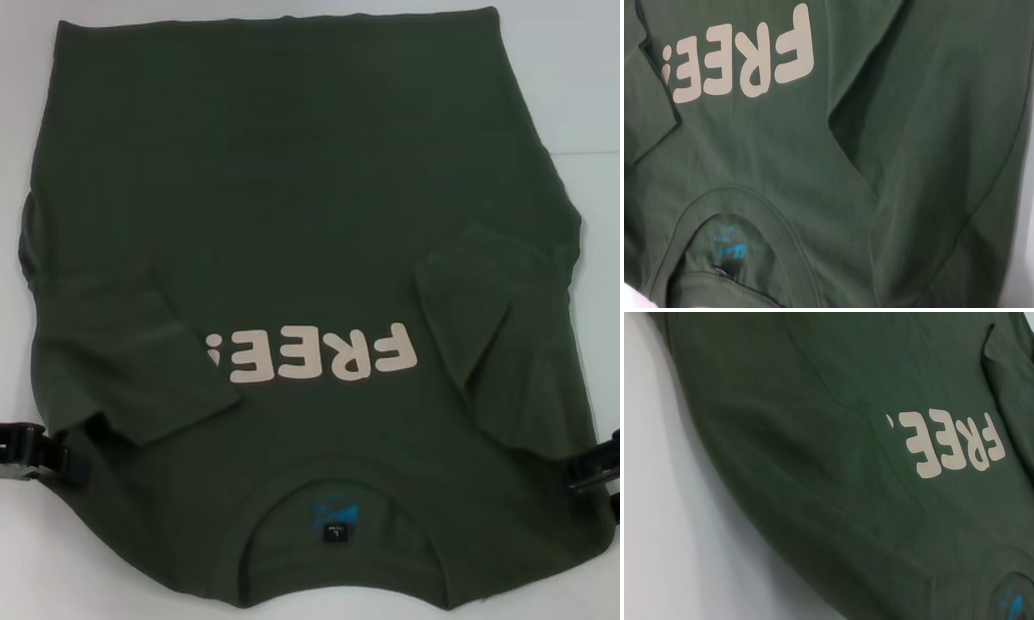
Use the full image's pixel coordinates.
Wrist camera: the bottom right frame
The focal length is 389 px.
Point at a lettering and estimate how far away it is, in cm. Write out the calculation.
Position in the image: (956, 443)
Edges: (940, 410), (955, 469)
Span in the image = √((955 − 940)² + (469 − 410)²) = 61 px
Physical span ≈ 5.2 cm
Distance from the camera = focal length × physical span / span in the image = 389 × 5.2 / 61 = 33.2 cm
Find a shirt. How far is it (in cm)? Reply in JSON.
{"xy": [817, 440], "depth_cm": 22.4}
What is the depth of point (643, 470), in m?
0.168
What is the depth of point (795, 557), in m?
0.199
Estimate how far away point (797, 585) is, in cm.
19.9
